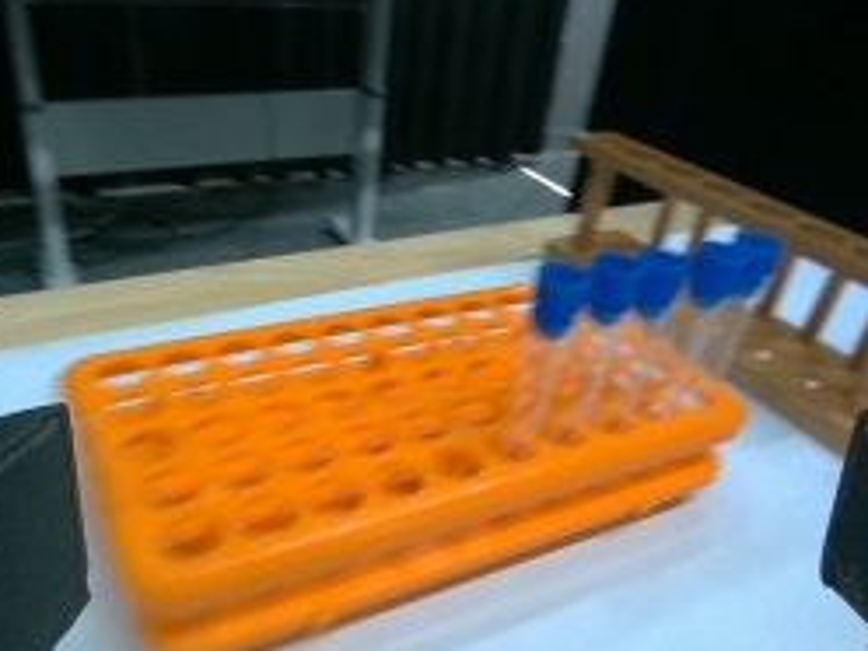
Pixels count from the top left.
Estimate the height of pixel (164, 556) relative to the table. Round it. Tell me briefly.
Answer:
Relative to the table, the height of pixel (164, 556) is 5 cm.
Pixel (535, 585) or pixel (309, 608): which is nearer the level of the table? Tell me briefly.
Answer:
The one that's lower is pixel (535, 585).
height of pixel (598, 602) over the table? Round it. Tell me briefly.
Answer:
Pixel (598, 602) is 0 cm above the table.
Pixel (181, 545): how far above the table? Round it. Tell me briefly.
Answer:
Measured up from the table, pixel (181, 545) is at 4 cm.
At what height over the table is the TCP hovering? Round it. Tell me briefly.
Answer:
To bring its tips level with the table, the hand must descend 14 cm.
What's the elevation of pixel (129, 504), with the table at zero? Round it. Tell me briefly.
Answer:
Measured up from the table, pixel (129, 504) is at 5 cm.
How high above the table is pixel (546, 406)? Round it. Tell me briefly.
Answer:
Relative to the table, the height of pixel (546, 406) is 6 cm.
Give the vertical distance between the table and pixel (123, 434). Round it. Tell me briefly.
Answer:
Pixel (123, 434) is 5 cm above the table.
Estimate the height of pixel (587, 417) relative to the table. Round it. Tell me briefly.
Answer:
Measured up from the table, pixel (587, 417) is at 5 cm.
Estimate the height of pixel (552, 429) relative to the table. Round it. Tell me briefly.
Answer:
Measured up from the table, pixel (552, 429) is at 5 cm.
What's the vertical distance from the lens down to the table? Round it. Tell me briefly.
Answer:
The lens's height over the table is 21 cm.
